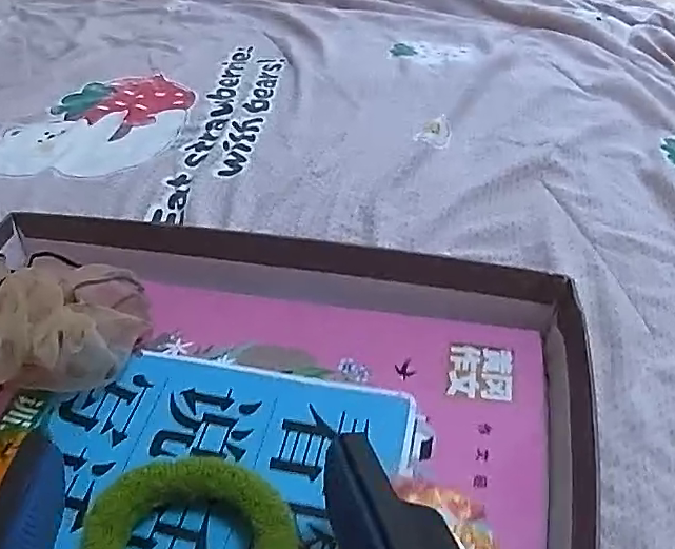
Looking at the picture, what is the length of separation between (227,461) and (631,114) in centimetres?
40.9

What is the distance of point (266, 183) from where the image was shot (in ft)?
1.312

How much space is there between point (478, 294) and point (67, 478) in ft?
0.663

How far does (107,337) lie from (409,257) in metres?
0.143

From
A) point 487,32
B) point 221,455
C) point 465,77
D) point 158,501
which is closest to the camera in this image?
point 158,501

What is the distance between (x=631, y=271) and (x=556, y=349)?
0.092 m

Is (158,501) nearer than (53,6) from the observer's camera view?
Yes

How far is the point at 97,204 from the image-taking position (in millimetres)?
383

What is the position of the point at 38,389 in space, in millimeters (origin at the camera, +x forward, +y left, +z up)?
(272, 136, -54)

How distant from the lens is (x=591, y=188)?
0.396 m

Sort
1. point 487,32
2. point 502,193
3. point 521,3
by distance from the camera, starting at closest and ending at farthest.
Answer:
point 502,193 → point 487,32 → point 521,3

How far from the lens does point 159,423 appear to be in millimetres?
259

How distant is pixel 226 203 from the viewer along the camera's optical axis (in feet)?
1.258

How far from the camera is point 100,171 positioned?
40.9 cm

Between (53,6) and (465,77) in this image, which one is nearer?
(465,77)

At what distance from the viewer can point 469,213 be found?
378 mm

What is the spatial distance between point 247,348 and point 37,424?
10.2cm

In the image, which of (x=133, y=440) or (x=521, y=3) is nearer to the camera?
(x=133, y=440)

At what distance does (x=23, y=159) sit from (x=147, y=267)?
17.5 cm

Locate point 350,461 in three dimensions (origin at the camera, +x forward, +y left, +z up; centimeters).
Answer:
(11.1, -0.3, -3.2)

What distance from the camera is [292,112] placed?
0.467 m

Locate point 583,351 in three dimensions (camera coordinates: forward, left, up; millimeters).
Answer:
(258, -105, -31)

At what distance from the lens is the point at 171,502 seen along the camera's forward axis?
0.229 m
